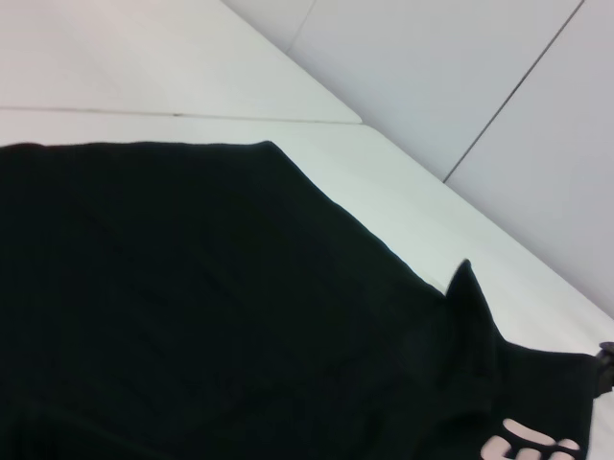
please estimate depth for the spot at pixel (x=395, y=380)
Measure in centimeters.
=> 42
I want to know how far the spot at pixel (x=390, y=80) is from the spot at pixel (x=475, y=305). Measure in centimeters.
=> 59
How far is the spot at pixel (x=338, y=302) from where the picture was taken? Measure in centimeters.
=> 48
Between the spot at pixel (x=395, y=380) and the spot at pixel (x=136, y=125), how far is it? Measure in centimeters.
=> 33
What depth does the camera see the spot at pixel (x=276, y=401) at? Measure in centimeters.
=> 35
